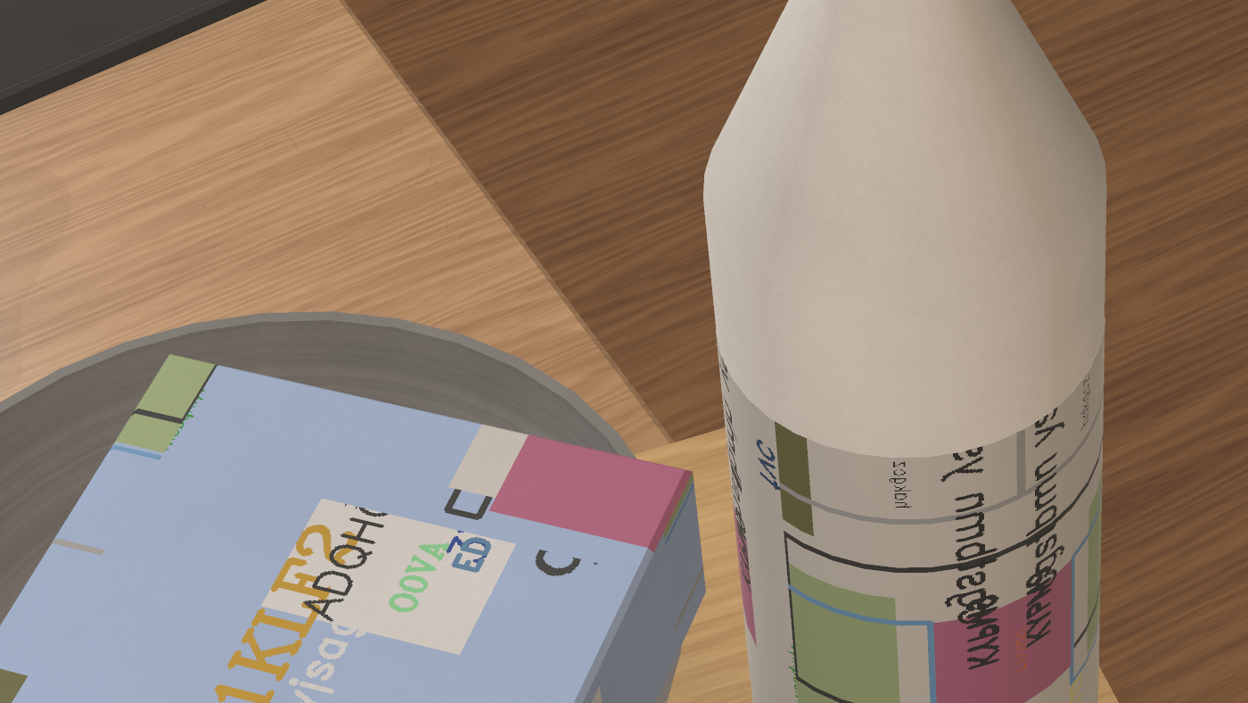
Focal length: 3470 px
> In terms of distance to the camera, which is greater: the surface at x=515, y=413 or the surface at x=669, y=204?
The surface at x=669, y=204, I'd say.
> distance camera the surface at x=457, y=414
83.4 centimeters or so.
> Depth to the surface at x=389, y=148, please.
Approximately 95.4 centimeters.
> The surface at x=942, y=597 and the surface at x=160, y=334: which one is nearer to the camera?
The surface at x=942, y=597 is in front.
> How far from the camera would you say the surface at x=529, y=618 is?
44.9 centimeters.
